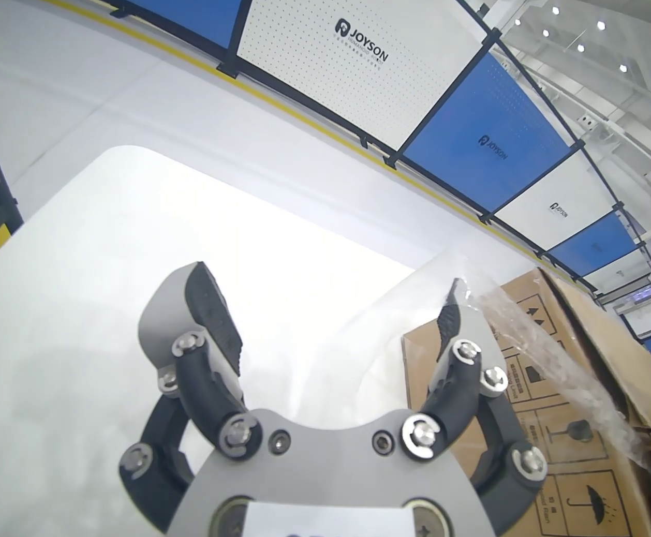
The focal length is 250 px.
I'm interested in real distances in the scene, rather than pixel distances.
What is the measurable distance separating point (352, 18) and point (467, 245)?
6.279 ft

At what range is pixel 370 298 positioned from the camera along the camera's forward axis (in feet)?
1.015

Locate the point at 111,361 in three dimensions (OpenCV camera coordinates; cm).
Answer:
(-13.8, 6.0, 15.5)

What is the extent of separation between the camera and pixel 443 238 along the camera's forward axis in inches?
79.01

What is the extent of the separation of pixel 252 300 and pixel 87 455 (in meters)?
0.142

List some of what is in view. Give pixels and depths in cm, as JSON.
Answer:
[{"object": "box", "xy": [564, 420], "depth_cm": 13.6}]

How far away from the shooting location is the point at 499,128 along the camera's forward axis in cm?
203.6

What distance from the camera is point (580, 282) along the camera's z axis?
12.685ft

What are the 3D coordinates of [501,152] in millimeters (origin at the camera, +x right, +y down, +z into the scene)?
(1651, -1098, 2217)

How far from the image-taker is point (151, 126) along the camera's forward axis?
1078 millimetres

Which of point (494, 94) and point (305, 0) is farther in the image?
point (494, 94)

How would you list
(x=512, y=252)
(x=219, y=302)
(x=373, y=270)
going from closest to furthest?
1. (x=219, y=302)
2. (x=373, y=270)
3. (x=512, y=252)

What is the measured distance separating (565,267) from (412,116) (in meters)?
3.795

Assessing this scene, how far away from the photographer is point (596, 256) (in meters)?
3.460

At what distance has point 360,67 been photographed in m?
1.699

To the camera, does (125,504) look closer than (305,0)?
Yes

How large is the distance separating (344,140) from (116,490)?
2.263 metres

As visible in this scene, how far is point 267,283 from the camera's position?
9.72 inches
